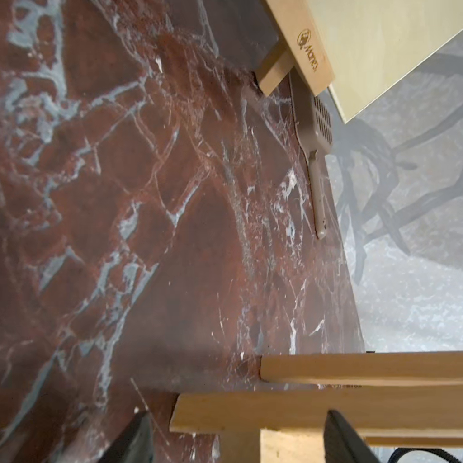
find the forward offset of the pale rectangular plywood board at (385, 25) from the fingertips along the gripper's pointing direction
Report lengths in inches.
Approximately 9.8 in.
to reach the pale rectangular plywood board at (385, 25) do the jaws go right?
Yes.
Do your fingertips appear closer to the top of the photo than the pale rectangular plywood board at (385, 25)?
No.
